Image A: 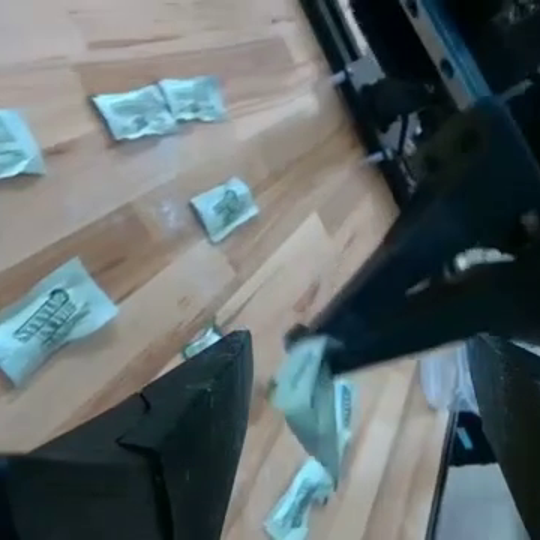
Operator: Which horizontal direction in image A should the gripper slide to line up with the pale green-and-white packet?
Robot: Left
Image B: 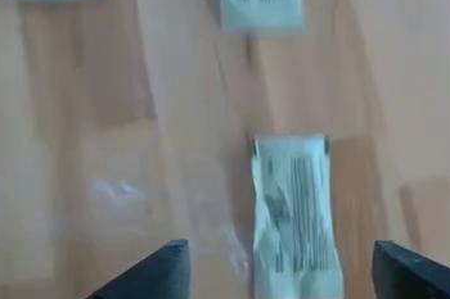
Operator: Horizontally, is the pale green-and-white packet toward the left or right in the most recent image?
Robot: Right
